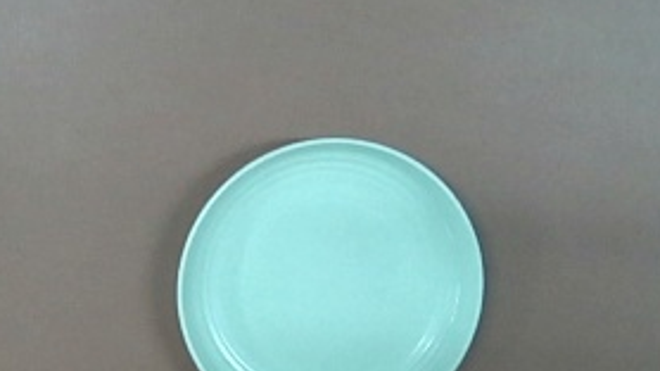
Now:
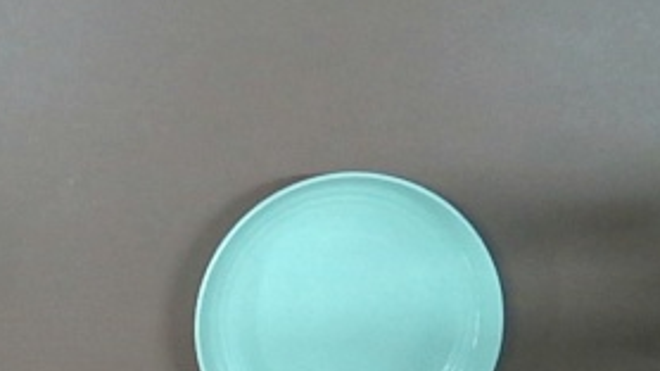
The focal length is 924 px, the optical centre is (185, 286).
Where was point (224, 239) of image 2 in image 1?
[214, 194]
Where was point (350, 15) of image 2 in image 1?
out of view
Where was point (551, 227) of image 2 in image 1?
[538, 210]
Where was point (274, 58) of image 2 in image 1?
[278, 19]
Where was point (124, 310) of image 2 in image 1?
[110, 258]
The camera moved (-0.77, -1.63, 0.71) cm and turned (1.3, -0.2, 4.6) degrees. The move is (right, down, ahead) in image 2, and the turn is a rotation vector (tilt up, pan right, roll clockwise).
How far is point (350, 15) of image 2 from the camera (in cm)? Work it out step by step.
In image 1: out of view, so can't triangulate
Estimated depth ~ 57.6 cm
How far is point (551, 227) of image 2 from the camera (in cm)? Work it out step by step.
In image 1: (538, 210)
Lens distortion: small
With the camera's turn undone = (538, 210) rotated by (-1.3, 0.2, -4.6) degrees = (535, 203)
Parallax in y = 203 - 227 = -24 px
Pixels from centre = 203 - 286 = -83 px
Depth = (focal length * move down - pixels from centre * move ahead) / parallax = (924 * (-1.63) - (-83) * 0.71) / (-24) = (-1506.12 - (-58.93)) / (-24) = -1447.19 / (-24) = 60.3 cm
